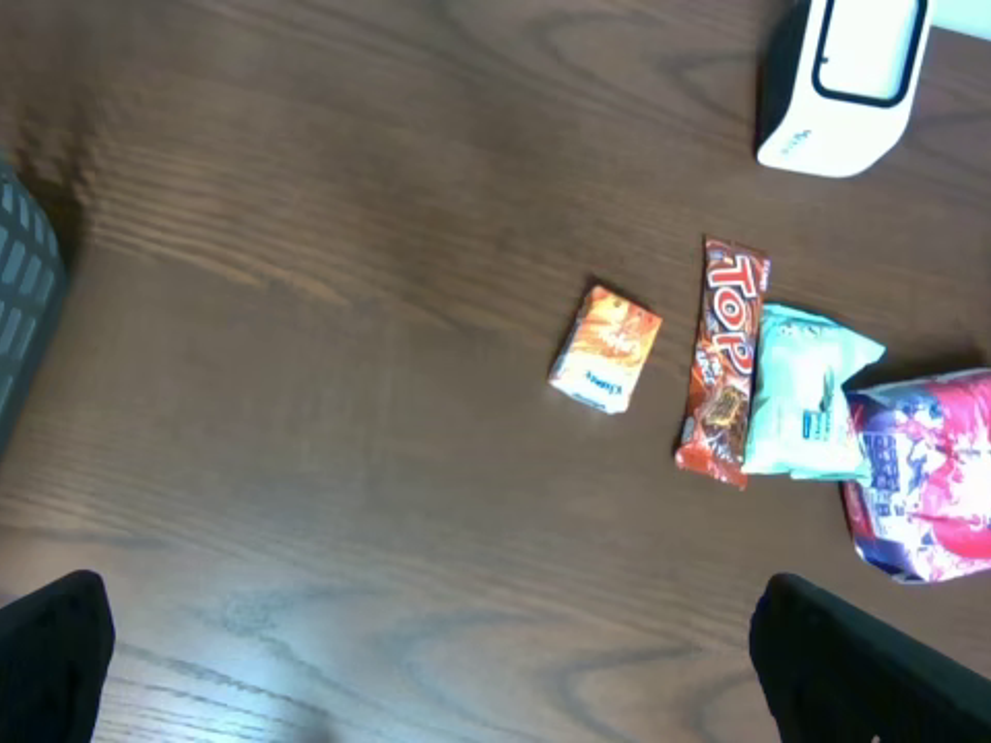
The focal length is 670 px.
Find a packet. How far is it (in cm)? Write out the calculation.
Location: (804, 442)
Edges: (804, 477), (825, 317)
Apparent size = sqrt((825 - 804)^2 + (477 - 317)^2) = 161 px
Physical size ≈ 11.4 cm
Distance = focal length * physical size / apparent size = 670 * 11.4 / 161 = 47.4 cm
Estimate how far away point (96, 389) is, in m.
0.45
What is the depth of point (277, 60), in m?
0.50
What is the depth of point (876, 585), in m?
0.48
